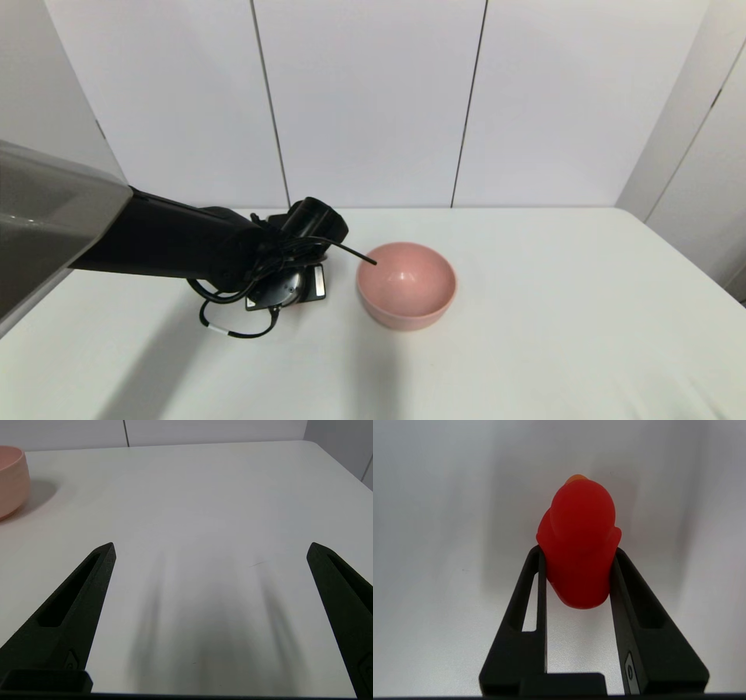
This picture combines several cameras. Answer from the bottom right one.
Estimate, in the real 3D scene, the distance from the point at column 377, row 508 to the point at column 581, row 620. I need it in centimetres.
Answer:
Around 13.1 cm.
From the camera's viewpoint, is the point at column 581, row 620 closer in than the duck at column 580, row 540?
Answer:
no
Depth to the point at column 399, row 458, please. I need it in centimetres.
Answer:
Roughly 13.8 cm from the viewpoint.
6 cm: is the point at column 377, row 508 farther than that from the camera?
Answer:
yes
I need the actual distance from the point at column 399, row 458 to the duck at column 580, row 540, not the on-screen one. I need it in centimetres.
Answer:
~11.7 cm
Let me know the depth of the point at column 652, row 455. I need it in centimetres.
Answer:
13.9 cm, roughly.
